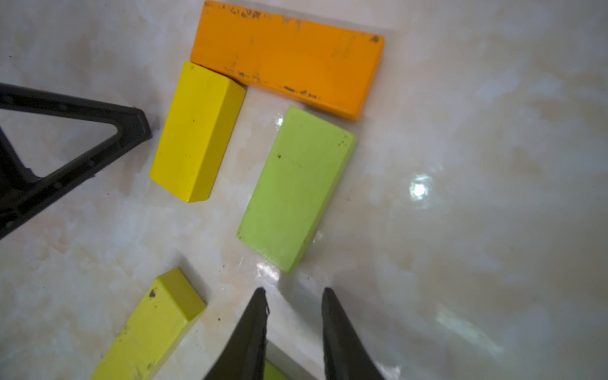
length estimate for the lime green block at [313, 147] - 5.9 centimetres
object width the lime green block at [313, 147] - 3.1 centimetres
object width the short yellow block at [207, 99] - 3.3 centimetres
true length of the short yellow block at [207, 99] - 6.0 centimetres
